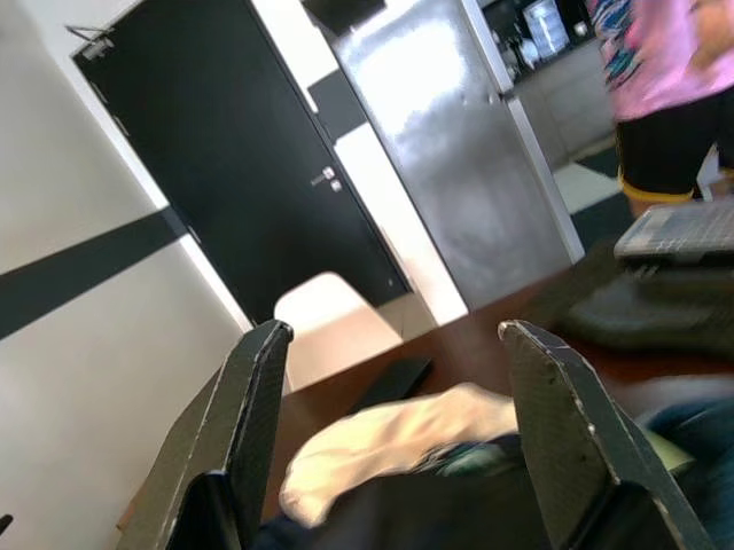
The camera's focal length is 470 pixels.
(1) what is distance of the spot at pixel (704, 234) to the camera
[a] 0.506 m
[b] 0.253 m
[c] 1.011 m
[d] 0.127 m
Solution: [a] 0.506 m
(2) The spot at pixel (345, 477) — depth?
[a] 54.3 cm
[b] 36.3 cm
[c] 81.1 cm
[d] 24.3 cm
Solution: [b] 36.3 cm
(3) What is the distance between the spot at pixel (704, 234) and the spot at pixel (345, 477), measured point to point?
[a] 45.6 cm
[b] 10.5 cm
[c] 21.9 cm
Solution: [a] 45.6 cm
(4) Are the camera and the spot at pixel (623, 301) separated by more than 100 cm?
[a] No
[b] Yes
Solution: [a] No
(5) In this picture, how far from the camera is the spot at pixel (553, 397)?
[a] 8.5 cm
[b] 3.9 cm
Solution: [a] 8.5 cm
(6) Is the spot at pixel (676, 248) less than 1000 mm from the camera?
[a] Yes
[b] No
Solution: [a] Yes
